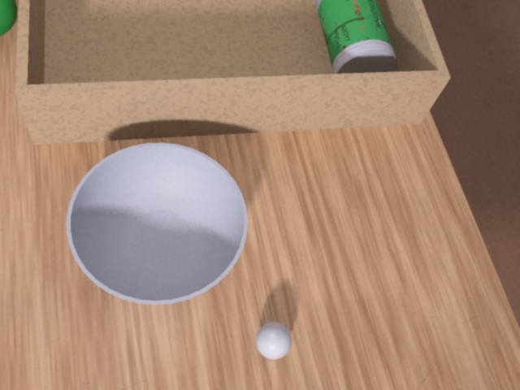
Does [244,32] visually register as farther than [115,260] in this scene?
Yes

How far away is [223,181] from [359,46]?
19.2 centimetres

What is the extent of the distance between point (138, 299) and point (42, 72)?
259mm

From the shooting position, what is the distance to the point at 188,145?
1.832 feet

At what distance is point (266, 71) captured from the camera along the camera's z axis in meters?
0.609

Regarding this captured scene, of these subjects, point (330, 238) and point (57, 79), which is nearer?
point (330, 238)

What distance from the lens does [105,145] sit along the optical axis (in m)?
0.545

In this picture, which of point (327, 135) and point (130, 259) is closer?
point (130, 259)

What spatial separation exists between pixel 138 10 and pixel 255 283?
0.322m

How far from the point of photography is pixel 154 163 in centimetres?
51.0

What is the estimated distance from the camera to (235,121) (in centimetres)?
55.2

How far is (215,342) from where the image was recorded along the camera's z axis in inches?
18.70

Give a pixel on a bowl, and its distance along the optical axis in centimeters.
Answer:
[157,223], 51.2 centimeters

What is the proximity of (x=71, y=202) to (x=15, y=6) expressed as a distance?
0.231 meters

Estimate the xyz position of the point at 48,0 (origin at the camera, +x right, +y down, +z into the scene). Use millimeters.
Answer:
(-221, -203, 614)

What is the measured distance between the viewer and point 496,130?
154.0 centimetres

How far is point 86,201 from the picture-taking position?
1.575 feet

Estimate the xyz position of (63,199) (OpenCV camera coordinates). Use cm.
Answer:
(-17.2, 0.4, 51.5)
